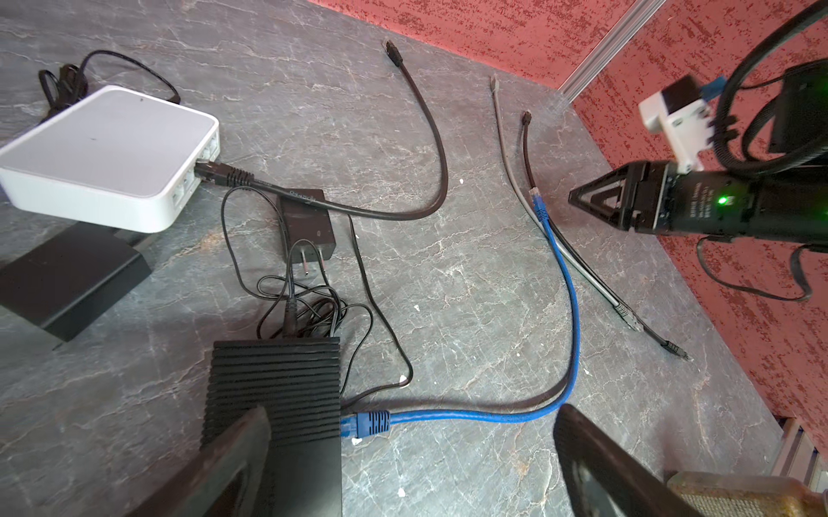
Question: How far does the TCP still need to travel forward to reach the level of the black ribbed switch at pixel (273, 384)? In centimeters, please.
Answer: 5.0

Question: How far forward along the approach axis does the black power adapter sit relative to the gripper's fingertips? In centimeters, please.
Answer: 14.5

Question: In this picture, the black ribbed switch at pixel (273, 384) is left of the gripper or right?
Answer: left

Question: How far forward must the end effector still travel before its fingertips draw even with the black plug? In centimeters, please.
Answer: 14.3

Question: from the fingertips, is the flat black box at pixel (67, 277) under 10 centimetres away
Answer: Nope

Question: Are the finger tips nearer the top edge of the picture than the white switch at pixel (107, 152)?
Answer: Nope

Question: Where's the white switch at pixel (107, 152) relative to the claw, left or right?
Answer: left

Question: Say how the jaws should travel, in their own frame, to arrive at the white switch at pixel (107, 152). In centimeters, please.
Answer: left 17.0 / up 6.3 / forward 11.3

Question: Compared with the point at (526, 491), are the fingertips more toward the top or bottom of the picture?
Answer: Top

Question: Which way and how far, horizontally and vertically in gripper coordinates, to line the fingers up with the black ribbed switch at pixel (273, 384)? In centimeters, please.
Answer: left 7.2 / down 3.9

